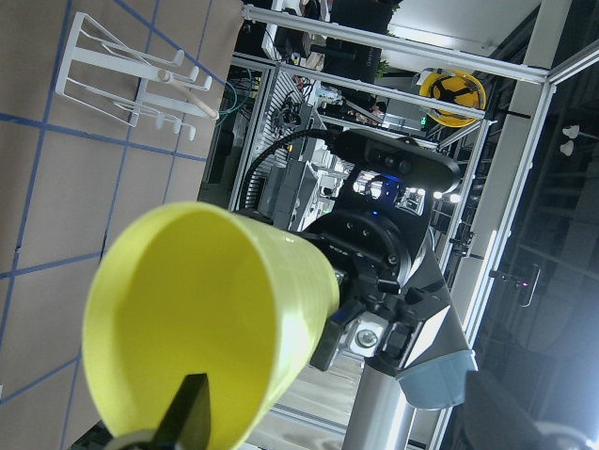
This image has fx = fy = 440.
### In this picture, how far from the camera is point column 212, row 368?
~174 mm

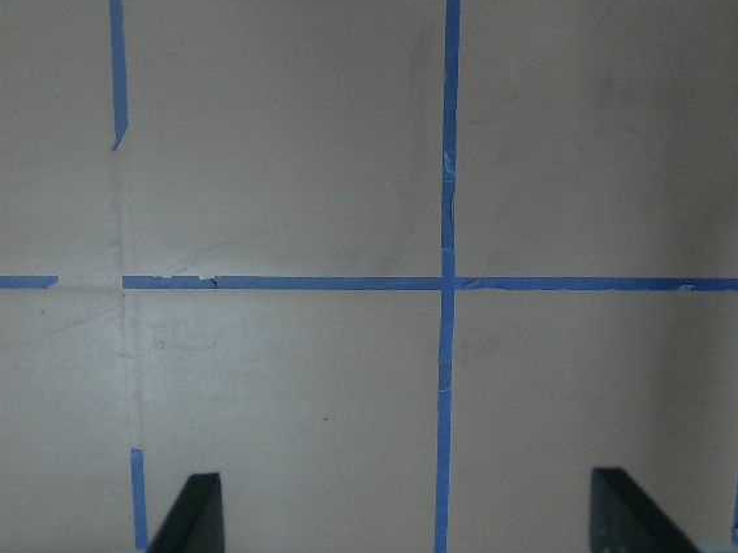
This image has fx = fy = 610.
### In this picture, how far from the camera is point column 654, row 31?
~428 mm

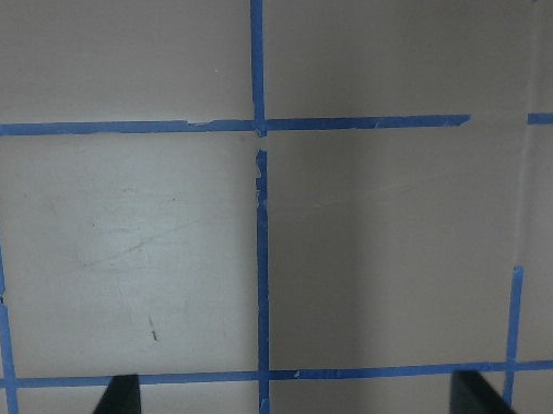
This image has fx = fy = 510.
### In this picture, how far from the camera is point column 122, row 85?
~426 mm

